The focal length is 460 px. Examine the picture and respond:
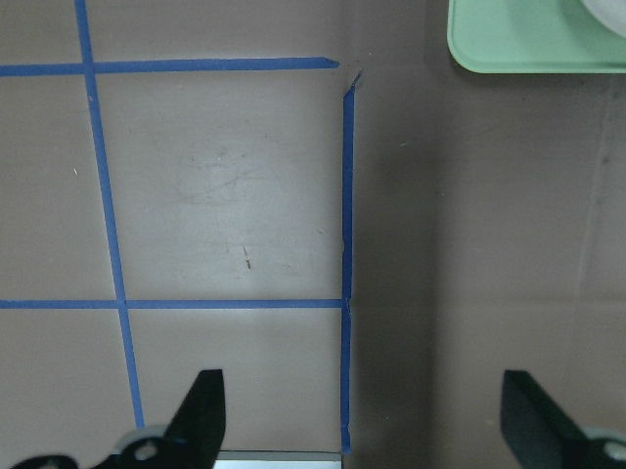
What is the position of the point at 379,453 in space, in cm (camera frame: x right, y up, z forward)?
(6.9, -26.4, 54.8)

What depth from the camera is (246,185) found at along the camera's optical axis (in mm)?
456

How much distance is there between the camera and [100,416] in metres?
0.54

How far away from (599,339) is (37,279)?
2.012 ft

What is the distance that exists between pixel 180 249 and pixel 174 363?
0.14 metres

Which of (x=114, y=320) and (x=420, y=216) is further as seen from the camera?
(x=114, y=320)

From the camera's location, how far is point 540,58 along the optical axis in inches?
16.32

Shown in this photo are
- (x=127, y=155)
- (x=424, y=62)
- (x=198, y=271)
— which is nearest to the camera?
(x=424, y=62)

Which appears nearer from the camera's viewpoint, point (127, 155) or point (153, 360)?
point (127, 155)

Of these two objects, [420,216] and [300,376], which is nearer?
[420,216]

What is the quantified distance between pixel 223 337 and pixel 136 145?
22.3 cm

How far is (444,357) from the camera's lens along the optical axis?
0.51 m

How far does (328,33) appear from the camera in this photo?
414mm

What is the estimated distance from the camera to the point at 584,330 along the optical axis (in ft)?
1.62

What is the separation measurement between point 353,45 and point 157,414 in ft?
1.52

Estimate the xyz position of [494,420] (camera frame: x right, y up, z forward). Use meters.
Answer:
(0.202, -0.218, 0.531)

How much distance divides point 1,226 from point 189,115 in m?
0.24

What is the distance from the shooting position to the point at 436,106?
43.0cm

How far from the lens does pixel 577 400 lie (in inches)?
20.50

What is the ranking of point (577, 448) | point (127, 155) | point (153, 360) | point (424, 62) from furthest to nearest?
point (153, 360), point (127, 155), point (424, 62), point (577, 448)

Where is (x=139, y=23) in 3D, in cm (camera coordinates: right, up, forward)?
(-16.5, 19.1, 41.4)

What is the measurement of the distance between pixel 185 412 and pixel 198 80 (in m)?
0.38

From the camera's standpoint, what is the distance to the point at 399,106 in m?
0.43
